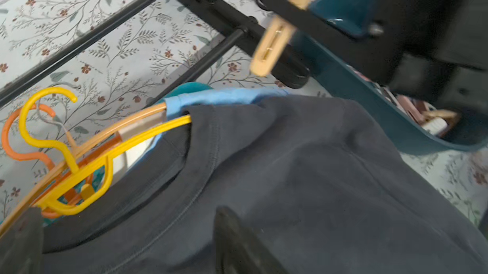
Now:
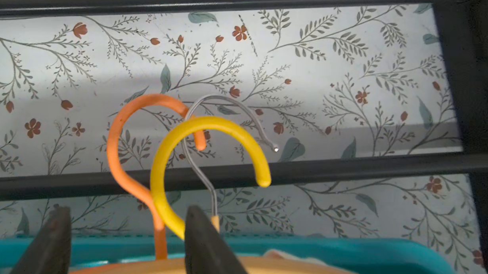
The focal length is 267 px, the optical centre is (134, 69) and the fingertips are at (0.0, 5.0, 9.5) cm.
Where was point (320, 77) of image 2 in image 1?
[142, 60]
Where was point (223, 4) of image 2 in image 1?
[63, 59]
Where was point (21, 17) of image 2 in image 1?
out of view
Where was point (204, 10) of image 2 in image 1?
[56, 70]
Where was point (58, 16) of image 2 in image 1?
out of view
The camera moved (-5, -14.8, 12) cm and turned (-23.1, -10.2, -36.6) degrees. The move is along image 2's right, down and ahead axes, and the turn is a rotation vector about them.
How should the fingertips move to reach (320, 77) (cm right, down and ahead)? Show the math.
Match in image 1: (142, 60)
Lens distortion: small
Without the rotation = (142, 60) rotated by (23.1, 10.2, 36.6) degrees = (231, -26)
Disparity in y = -26 - 77 = -103 px
Pixels from centre = -26 - 69 = -95 px
Depth = (focal length * move down - pixels from centre * move ahead) / disparity = (267 * (-14.8) - (-95) * 12) / (-103) = (-3951.6 - (-1140)) / (-103) = -2811.6 / (-103) = 27.3 cm
Right of the camera ~ 19.2 cm
Down from the camera ~ 0.8 cm
From the fingertips = (right, down, depth) - fingertips = (19.2, 0.8, 27.3) - (0.0, 5.0, 9.5) = (19.2, -4.2, 17.8) cm
Would closing now pinch that exact spot? no
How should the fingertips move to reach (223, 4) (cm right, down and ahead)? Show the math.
Match in image 1: (63, 59)
Lens distortion: small
Without the rotation = (63, 59) rotated by (23.1, 10.2, 36.6) degrees = (162, -79)
Disparity in y = -79 - 4 = -83 px
Pixels from centre = -79 - 69 = -148 px
Depth = (focal length * move down - pixels from centre * move ahead) / disparity = (267 * (-14.8) - (-148) * 12) / (-83) = (-3951.6 - (-1776)) / (-83) = -2175.6 / (-83) = 26.2 cm
Right of the camera ~ 8.8 cm
Down from the camera ~ -6.0 cm
From the fingertips = (right, down, depth) - fingertips = (8.8, -6.0, 26.2) - (0.0, 5.0, 9.5) = (8.8, -11.0, 16.7) cm
Would closing now pinch that exact spot? no
